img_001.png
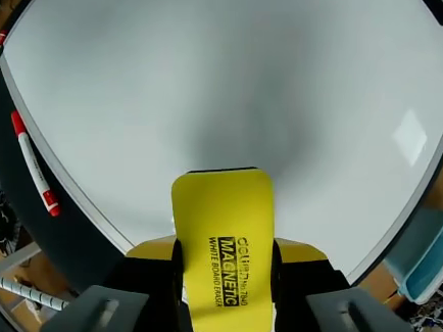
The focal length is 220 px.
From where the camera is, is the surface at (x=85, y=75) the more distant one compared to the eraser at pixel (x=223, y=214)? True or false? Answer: True
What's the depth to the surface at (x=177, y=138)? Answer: Approx. 17.3 cm
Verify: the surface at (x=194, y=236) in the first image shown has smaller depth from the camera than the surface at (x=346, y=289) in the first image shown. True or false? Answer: False
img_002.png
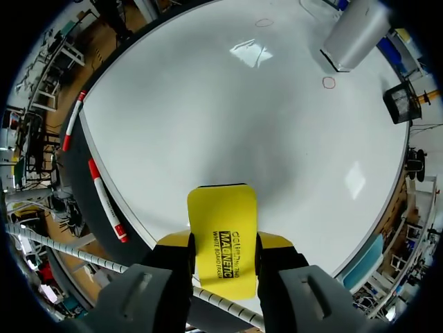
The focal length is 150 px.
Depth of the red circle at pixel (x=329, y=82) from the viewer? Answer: Approx. 15.3 cm
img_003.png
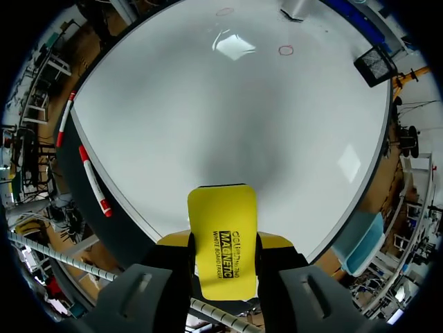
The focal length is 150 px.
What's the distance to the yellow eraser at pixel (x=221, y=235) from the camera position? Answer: Approx. 8.9 cm
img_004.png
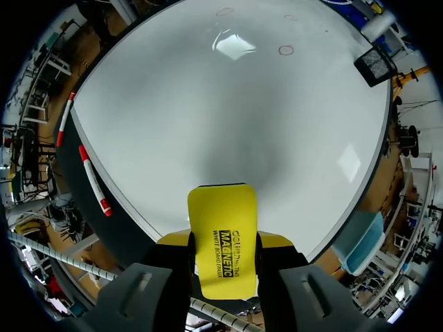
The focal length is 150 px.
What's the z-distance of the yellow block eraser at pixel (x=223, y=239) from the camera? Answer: Approx. 8.9 cm
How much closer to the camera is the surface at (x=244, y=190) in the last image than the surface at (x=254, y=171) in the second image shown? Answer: 6.5 cm
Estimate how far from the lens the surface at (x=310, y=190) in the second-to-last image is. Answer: Approx. 17.4 cm
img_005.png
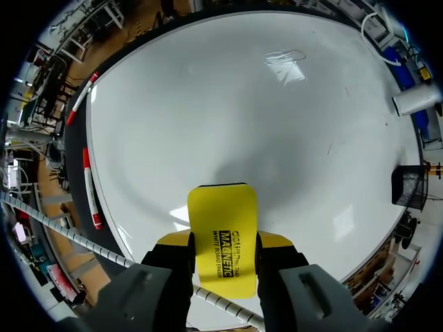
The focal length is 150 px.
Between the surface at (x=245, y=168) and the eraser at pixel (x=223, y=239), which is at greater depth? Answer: The surface at (x=245, y=168)
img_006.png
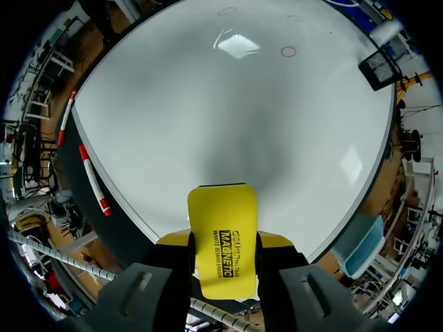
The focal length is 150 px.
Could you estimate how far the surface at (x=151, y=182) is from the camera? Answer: Approx. 17.4 cm
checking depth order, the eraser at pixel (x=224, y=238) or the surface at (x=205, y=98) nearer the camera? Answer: The eraser at pixel (x=224, y=238)
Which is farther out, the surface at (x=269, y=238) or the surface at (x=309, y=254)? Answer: The surface at (x=309, y=254)
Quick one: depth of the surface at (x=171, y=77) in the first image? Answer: Approx. 16.7 cm
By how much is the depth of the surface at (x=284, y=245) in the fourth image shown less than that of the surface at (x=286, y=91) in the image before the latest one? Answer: 8.4 cm
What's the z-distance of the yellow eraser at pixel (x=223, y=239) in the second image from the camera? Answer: Approx. 9.2 cm
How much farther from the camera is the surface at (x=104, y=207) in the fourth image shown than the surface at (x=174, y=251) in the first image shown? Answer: 8.5 cm
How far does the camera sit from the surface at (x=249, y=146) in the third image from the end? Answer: Approx. 17.2 cm
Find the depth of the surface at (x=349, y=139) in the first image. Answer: Approx. 16.9 cm
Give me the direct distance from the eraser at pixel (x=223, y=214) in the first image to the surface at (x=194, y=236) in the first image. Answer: Approx. 1.7 cm
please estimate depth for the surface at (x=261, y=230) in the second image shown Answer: Approx. 15.9 cm
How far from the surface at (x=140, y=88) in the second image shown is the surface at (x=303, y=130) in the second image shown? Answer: Approx. 23.2 cm
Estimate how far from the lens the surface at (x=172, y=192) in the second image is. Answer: Approx. 16.2 cm
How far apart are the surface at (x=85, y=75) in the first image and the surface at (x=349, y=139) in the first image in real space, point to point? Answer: Approx. 25.9 cm
